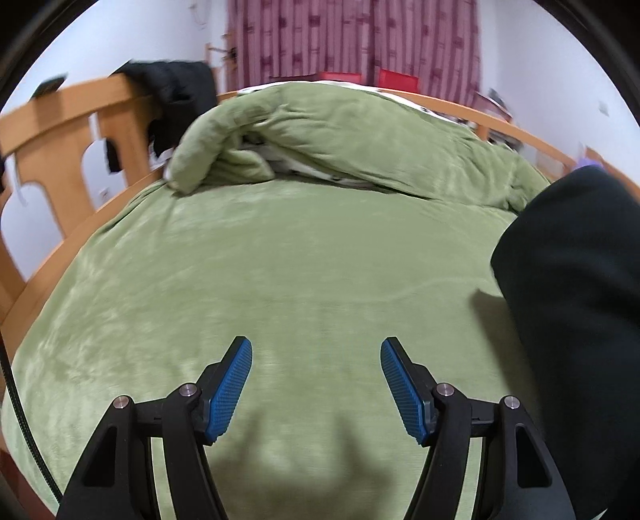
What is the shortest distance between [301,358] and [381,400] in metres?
0.09

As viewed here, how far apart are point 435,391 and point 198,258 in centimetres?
35.9

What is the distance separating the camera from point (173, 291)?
294 millimetres

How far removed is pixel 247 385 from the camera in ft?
0.68

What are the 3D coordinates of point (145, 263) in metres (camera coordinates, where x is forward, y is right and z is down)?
(0.339, -0.283, -0.026)

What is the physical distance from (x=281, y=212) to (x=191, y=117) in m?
0.40

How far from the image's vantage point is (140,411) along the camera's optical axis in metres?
0.06

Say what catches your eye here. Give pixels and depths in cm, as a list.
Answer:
- green blanket (280,259): 34.0 cm

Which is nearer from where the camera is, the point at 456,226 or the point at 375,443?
the point at 375,443

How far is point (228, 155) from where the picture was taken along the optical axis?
514mm

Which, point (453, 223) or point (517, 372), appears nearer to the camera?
point (517, 372)

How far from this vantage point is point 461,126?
1.988 ft

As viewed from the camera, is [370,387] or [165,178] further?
[165,178]

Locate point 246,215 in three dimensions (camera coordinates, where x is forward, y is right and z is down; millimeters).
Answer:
(438, -130, -117)

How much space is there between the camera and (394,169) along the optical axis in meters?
0.51

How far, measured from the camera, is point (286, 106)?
18.02 inches

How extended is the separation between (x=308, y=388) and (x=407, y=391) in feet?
0.48

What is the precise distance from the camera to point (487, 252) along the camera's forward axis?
1.202 ft
